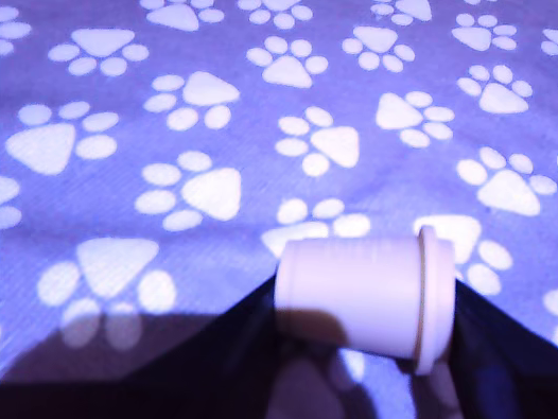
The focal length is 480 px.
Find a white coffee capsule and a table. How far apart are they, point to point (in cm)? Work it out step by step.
White coffee capsule: at (352, 290), depth ≈ 11.1 cm
Table: at (316, 83), depth ≈ 19.3 cm
Difference across the image ≈ 6.6 cm
Depth difference = 19.3 − 11.1 = 8.2 cm
Distance = √(difference across the image² + depth difference²) = √(6.6² + 8.2²) = 10.5 cm
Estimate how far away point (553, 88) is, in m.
0.213
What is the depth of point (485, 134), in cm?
18.8
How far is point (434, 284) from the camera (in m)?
0.106
